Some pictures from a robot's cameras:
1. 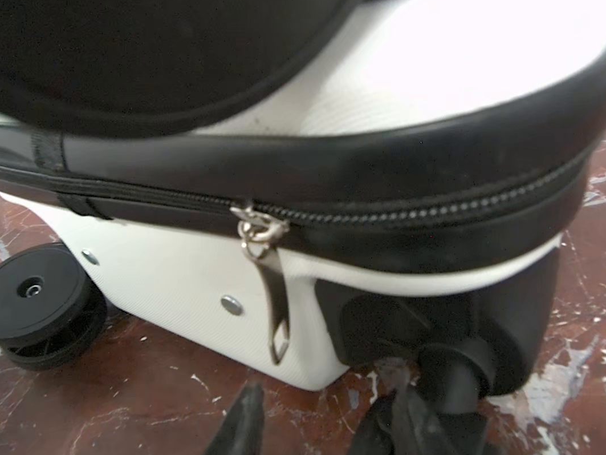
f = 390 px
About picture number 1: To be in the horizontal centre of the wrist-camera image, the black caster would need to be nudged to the right.
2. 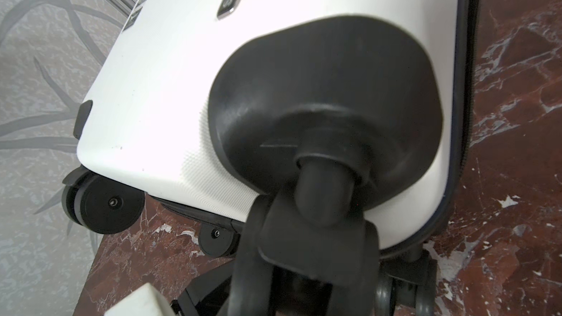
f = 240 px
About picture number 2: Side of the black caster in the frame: right.
